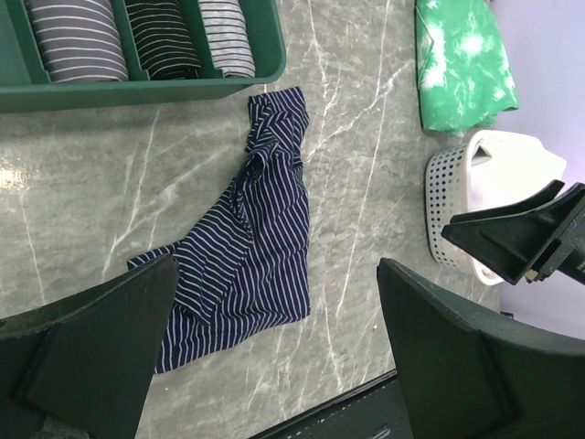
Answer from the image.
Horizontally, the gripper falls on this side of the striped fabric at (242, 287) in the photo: right
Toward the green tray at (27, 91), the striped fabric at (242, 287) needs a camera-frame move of 0.102 m left, 0.139 m up and 0.151 m back.
